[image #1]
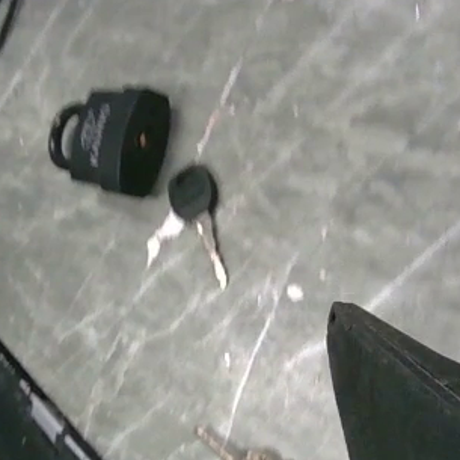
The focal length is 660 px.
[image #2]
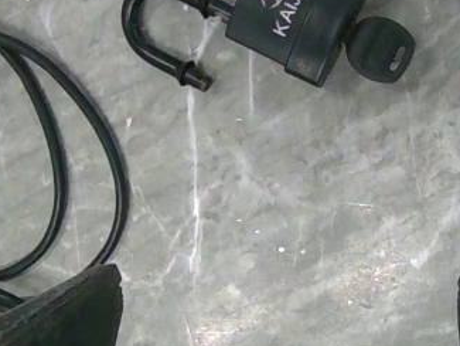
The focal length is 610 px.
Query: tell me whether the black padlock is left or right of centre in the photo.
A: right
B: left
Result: A
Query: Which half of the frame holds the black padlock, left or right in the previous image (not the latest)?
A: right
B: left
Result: B
